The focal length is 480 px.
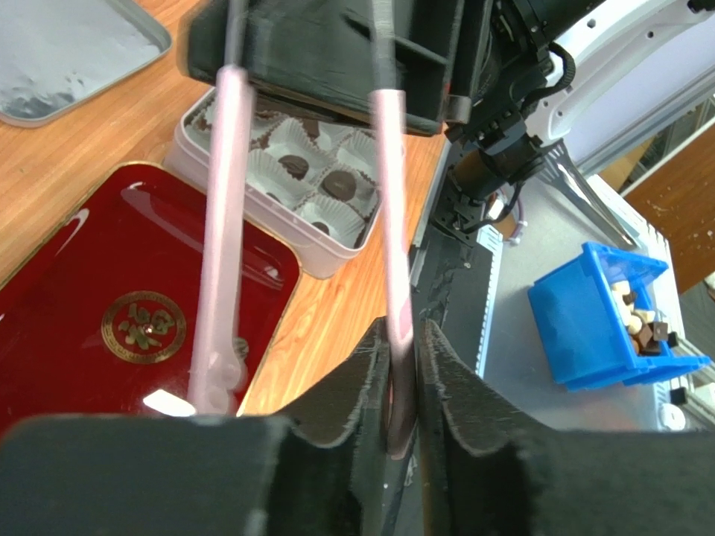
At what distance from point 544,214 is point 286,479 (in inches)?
30.89

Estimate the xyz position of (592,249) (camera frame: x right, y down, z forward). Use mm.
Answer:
(274, -22, 539)

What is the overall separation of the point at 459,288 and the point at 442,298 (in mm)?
36

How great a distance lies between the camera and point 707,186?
2.126m

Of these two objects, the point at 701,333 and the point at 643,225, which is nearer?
the point at 643,225

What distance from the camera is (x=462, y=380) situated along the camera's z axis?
3.66 inches

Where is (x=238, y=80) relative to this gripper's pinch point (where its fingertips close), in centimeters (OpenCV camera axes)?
(-4.0, -6.2, -3.9)

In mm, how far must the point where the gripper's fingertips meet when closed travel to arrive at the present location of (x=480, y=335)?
416

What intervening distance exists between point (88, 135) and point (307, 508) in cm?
44.8

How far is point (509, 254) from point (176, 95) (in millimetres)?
439

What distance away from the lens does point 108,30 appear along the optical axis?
18.37 inches

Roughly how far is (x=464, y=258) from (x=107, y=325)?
15.25 inches

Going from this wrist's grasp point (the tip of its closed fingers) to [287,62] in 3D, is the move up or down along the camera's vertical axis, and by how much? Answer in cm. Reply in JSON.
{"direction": "up", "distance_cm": 6.7}

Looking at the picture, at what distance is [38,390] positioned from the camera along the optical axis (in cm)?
31.5

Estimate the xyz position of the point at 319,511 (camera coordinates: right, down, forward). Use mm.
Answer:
(-3, 20, 40)

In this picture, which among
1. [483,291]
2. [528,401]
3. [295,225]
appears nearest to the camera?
[295,225]

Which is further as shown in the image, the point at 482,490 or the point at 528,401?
the point at 528,401

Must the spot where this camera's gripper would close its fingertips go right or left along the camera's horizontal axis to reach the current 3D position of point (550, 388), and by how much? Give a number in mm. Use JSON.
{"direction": "right", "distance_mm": 220}

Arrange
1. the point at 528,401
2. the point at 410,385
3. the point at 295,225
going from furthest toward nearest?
the point at 528,401
the point at 295,225
the point at 410,385

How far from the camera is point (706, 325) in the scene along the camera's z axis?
2.945 m

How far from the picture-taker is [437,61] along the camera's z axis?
15.4 centimetres

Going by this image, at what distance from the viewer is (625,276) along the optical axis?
25.40 inches

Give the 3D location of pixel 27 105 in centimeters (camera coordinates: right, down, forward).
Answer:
(-25.0, -12.4, 39.5)

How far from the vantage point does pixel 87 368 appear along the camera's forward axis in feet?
1.093

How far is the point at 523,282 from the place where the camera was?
0.634 metres

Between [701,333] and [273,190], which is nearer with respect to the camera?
[273,190]

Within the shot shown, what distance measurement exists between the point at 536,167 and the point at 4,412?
54.1 centimetres
